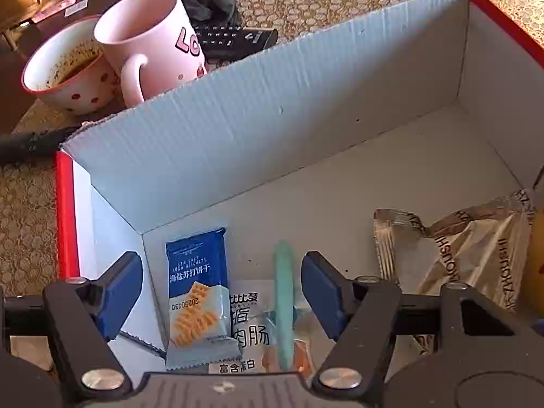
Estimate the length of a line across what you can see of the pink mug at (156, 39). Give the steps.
Actual size ≈ 7.4 cm
Endpoints: (109, 61), (190, 24)
Size in pixels = √((190 - 109)² + (61 - 24)²) = 89 px
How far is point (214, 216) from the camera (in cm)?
29.0
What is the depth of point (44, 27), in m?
1.722
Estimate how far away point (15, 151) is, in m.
0.394
